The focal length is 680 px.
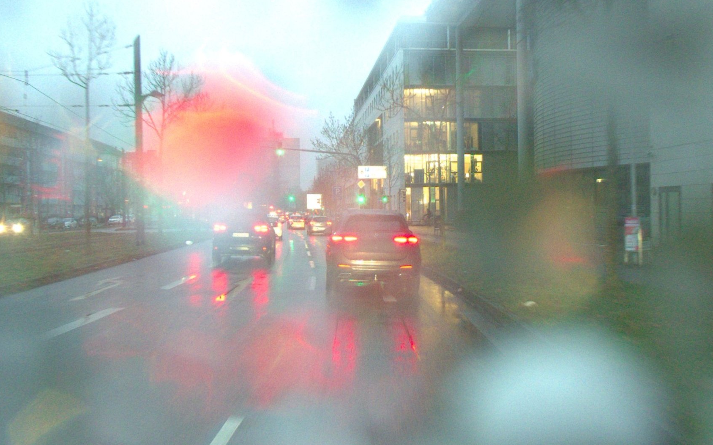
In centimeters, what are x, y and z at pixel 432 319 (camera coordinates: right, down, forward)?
(138, 169, 1240)

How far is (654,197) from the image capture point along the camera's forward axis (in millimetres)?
25812

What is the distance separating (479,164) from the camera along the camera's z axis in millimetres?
76038

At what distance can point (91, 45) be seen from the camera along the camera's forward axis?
22987mm

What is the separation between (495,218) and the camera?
45.3 m

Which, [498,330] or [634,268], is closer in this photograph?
[498,330]

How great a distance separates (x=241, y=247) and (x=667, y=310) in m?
14.0

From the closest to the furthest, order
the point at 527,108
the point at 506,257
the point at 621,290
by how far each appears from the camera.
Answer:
the point at 621,290
the point at 506,257
the point at 527,108

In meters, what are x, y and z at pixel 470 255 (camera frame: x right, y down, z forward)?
(3.76, 1.03, 22.38)

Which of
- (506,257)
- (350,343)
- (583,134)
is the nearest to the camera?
(350,343)

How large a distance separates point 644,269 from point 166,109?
25946 mm

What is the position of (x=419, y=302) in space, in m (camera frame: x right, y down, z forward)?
(1.14, 1.39, 12.36)

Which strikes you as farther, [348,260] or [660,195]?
[660,195]

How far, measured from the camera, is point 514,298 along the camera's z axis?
11.1 meters

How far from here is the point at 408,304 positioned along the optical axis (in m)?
12.5

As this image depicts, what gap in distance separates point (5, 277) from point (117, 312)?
203 inches

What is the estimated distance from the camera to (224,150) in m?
48.6

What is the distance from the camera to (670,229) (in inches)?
980

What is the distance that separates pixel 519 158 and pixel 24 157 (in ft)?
108

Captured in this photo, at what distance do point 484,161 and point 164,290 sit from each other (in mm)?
65203

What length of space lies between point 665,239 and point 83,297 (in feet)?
67.7

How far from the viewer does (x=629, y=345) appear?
6.85m

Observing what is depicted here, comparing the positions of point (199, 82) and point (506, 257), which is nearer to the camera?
point (506, 257)
